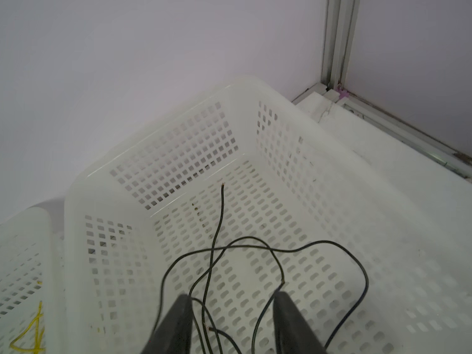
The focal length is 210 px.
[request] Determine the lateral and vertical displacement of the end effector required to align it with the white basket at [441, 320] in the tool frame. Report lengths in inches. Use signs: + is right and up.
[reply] (5.9, -2.4)
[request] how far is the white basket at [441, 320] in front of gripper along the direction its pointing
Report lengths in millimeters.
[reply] 30
